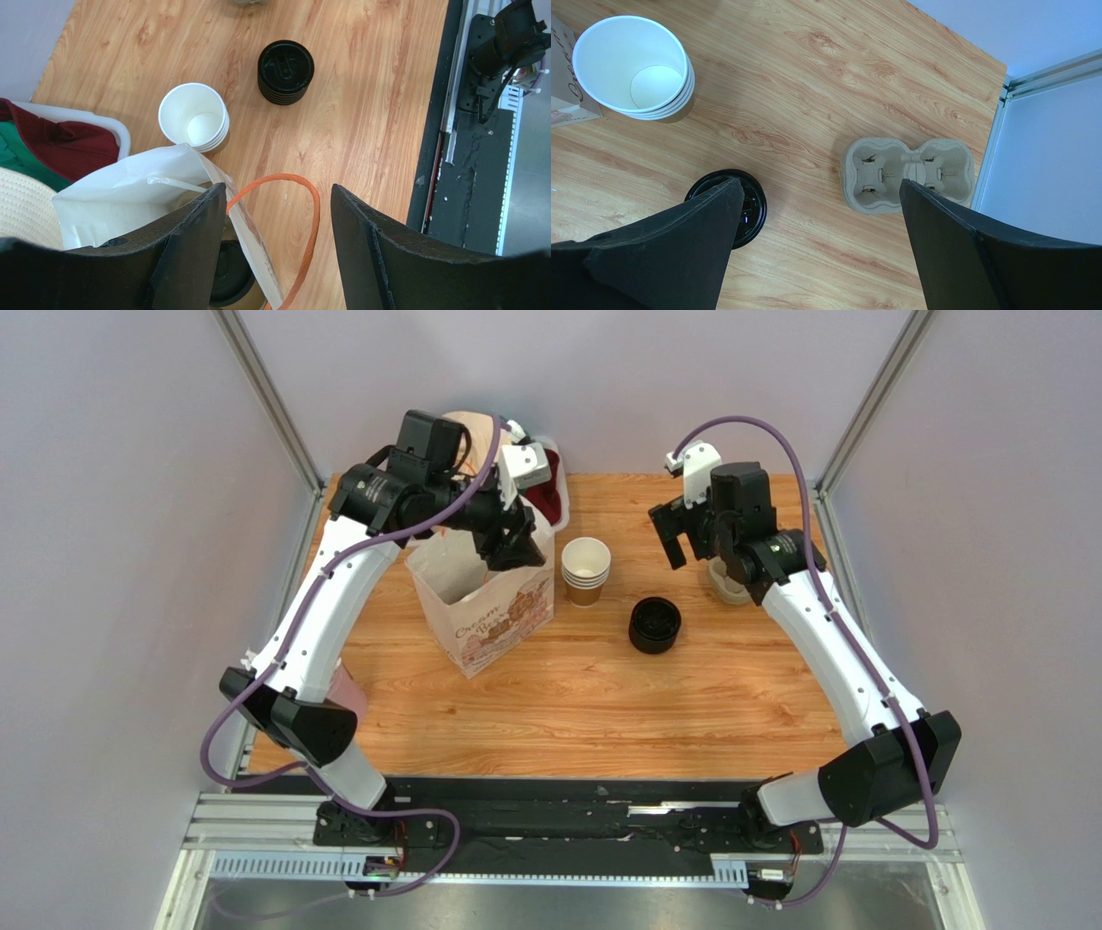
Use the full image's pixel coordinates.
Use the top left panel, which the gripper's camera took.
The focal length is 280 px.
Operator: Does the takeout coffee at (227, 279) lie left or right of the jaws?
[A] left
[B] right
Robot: [A]
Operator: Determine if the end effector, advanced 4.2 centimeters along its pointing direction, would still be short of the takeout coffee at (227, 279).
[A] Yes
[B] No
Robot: [B]
